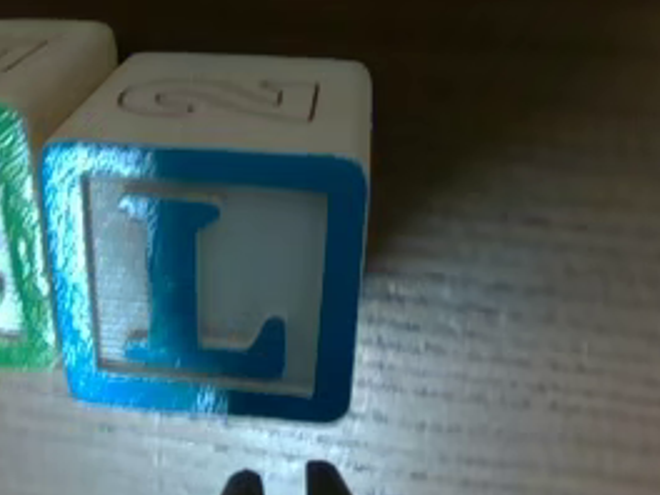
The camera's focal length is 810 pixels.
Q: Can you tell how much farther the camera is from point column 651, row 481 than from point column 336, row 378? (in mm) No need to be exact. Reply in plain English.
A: 43 millimetres behind.
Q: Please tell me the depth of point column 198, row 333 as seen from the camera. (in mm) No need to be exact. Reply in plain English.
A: Looks like 79 millimetres.
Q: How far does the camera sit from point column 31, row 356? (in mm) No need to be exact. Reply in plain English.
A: It's 82 millimetres away.
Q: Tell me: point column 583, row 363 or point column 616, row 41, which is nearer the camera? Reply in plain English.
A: Point column 616, row 41 is the nearer one.
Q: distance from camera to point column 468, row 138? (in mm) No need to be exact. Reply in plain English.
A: It's roughly 100 millimetres from the lens.
